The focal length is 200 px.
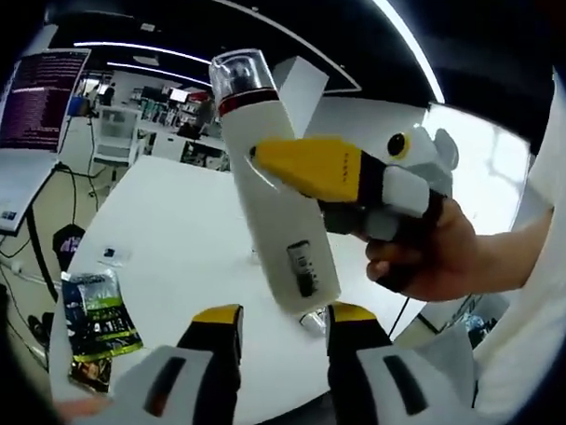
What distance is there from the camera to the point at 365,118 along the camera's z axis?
9.529 feet

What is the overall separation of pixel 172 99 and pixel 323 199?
5.220 metres

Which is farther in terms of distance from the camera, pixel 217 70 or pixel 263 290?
pixel 263 290

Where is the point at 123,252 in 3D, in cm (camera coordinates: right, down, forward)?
(-31.9, 7.8, 29.1)

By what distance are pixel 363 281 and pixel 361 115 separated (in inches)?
128.66

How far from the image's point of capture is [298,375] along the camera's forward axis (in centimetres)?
22.7

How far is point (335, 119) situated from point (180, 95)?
3679mm

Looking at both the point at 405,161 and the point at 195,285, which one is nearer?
the point at 405,161

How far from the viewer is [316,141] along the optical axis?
0.083 metres

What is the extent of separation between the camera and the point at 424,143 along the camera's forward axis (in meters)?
0.126

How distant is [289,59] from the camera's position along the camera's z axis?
252.3cm

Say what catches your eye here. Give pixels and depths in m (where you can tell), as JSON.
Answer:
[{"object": "purple screen", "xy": [40, 98]}, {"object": "white bottle", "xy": [277, 224], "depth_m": 0.094}, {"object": "white table", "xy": [170, 233], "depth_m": 0.425}]

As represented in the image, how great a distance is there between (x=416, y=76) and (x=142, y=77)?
19.342 feet

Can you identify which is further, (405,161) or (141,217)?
(141,217)

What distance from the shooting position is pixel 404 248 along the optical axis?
14.3 cm

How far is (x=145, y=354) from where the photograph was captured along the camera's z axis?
15.7 centimetres

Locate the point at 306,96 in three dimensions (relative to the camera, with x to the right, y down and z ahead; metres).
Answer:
(0.378, -1.877, 2.774)

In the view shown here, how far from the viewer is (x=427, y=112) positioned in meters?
2.025
